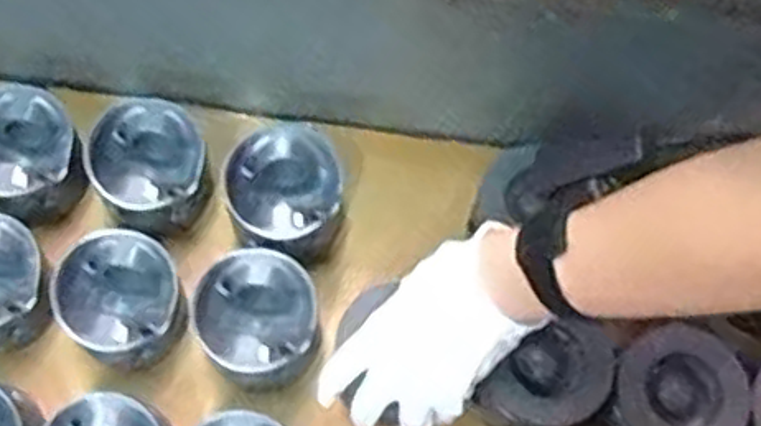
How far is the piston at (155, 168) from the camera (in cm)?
75.4
